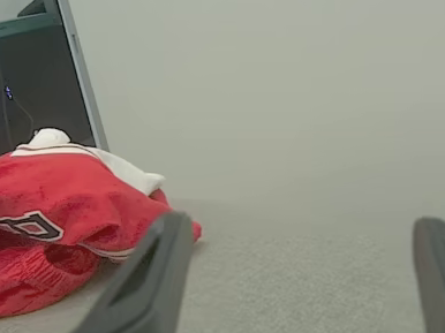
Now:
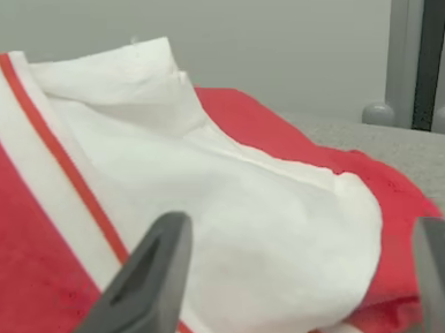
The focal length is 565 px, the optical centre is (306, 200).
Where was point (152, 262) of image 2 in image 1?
on the gripper
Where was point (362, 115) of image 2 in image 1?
out of view
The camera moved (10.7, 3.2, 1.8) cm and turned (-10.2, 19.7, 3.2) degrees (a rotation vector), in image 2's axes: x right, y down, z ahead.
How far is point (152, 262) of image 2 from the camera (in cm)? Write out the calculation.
In image 1: it moves with the camera, so can't triangulate
Depth ≈ 9.4 cm
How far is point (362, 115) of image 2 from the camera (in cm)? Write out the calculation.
In image 1: out of view, so can't triangulate
Depth ≈ 68.0 cm
